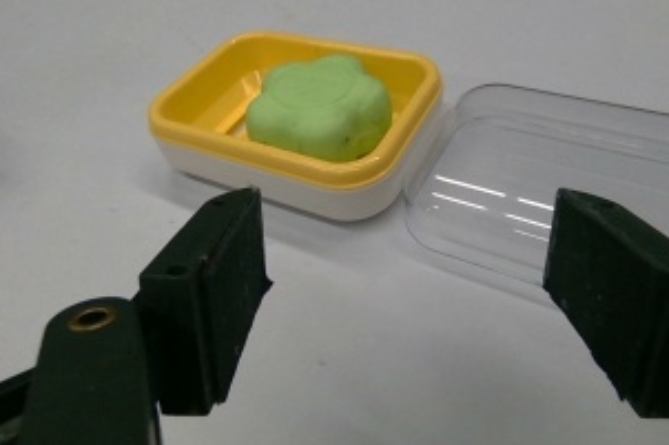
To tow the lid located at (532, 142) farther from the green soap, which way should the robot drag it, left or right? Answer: right
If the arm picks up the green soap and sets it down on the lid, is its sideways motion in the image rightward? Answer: yes
